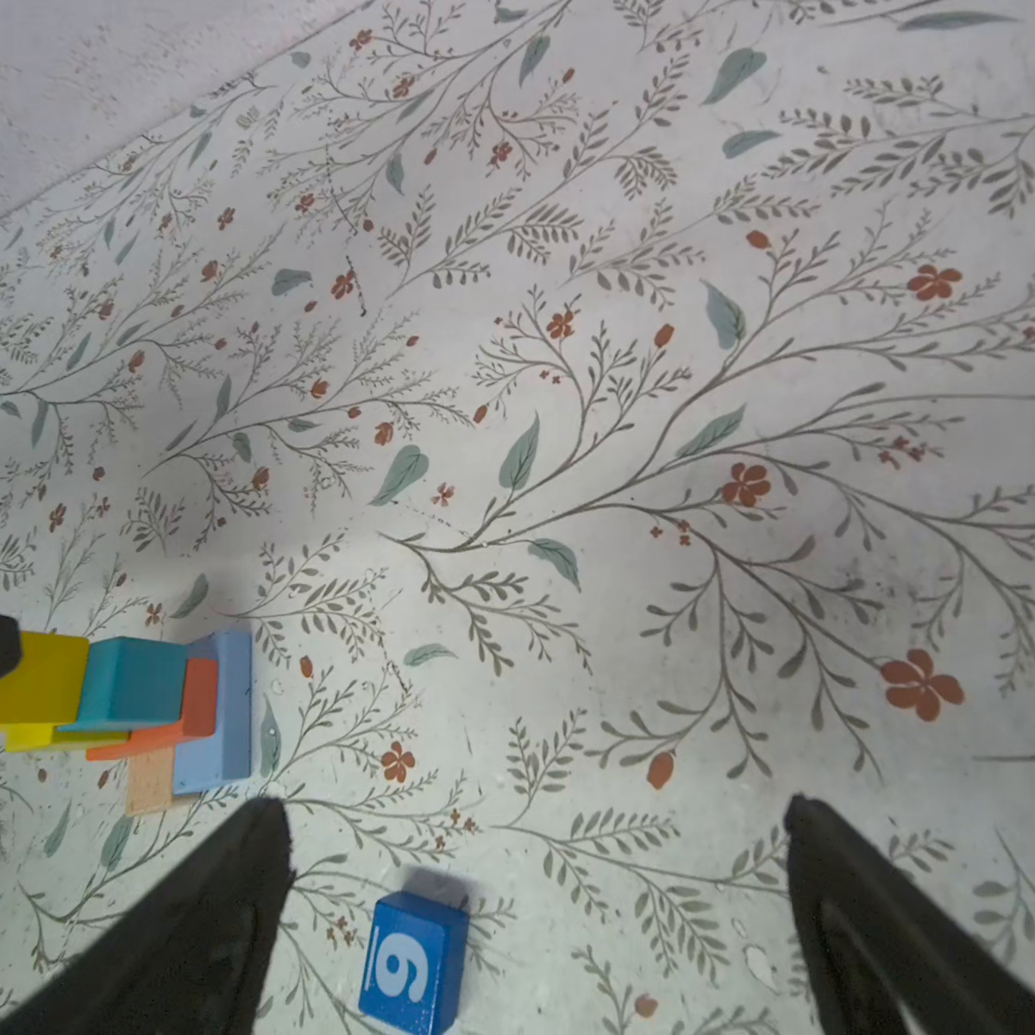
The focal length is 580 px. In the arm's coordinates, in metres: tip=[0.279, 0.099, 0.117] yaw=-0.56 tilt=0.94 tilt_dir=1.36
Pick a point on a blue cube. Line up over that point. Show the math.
Blue cube: pixel (419, 932)
Going straight down, the gripper lands at: (672, 798)
Gap right in the picture ≈ -0.083 m
Gap up in the picture ≈ -0.038 m
Picture right, in the arm's axes = (cos(yaw), sin(yaw)) = (cos(-0.56), sin(-0.56)) = (0.847, -0.531)
Picture up, in the arm's axes = (-sin(yaw), cos(yaw)) = (0.531, 0.847)
Move = gap right * picture right + gap up * picture up = -0.083 * (0.847, -0.531) + (-0.038) * (0.531, 0.847) = (-0.090, 0.012) m
New position = tip + move = (0.279, 0.099) + (-0.090, 0.012) = (0.189, 0.111) m
Distance to move = sqrt((-0.090)^2 + 0.012^2) = 0.091 m
Lined up already (within 0.02 m)? 0.091 >= 0.02, so no
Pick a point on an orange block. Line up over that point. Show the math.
Orange block: pixel (195, 727)
Going straight down, the gripper lands at: (672, 798)
Gap right in the picture ≈ -0.188 m
Gap up in the picture ≈ 0.023 m
Picture right, in the arm's axes = (cos(yaw), sin(yaw)) = (cos(-0.56), sin(-0.56)) = (0.847, -0.531)
Picture up, in the arm's axes = (-sin(yaw), cos(yaw)) = (0.531, 0.847)
Move = gap right * picture right + gap up * picture up = -0.188 * (0.847, -0.531) + 0.023 * (0.531, 0.847) = (-0.147, 0.119) m
New position = tip + move = (0.279, 0.099) + (-0.147, 0.119) = (0.132, 0.218) m
Distance to move = sqrt((-0.147)^2 + 0.119^2) = 0.189 m
Lined up already (within 0.02 m)? 0.189 >= 0.02, so no
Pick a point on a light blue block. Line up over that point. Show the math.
Light blue block: pixel (137, 670)
Going straight down, the gripper lands at: (672, 798)
Gap right in the picture ≈ -0.189 m
Gap up in the picture ≈ 0.042 m
Picture right, in the arm's axes = (cos(yaw), sin(yaw)) = (cos(-0.56), sin(-0.56)) = (0.847, -0.531)
Picture up, in the arm's axes = (-sin(yaw), cos(yaw)) = (0.531, 0.847)
Move = gap right * picture right + gap up * picture up = -0.189 * (0.847, -0.531) + 0.042 * (0.531, 0.847) = (-0.138, 0.136) m
New position = tip + move = (0.279, 0.099) + (-0.138, 0.136) = (0.141, 0.235) m
Distance to move = sqrt((-0.138)^2 + 0.136^2) = 0.194 m
Lined up already (within 0.02 m)? 0.194 >= 0.02, so no
